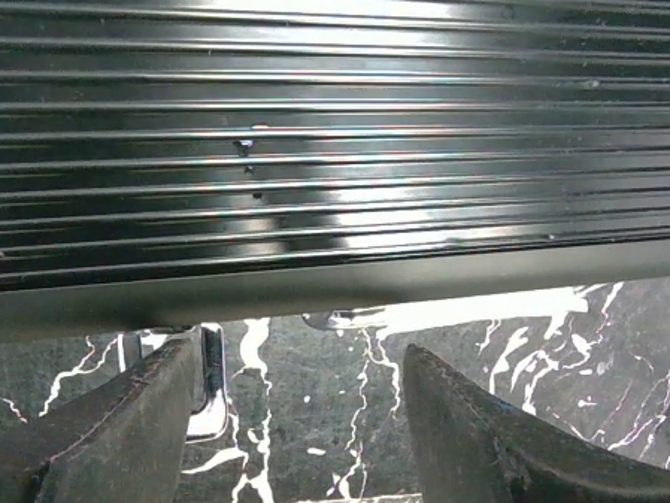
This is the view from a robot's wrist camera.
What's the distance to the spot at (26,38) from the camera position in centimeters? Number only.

9.1

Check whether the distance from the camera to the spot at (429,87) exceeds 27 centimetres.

no

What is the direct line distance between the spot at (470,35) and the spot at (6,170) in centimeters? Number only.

8.8

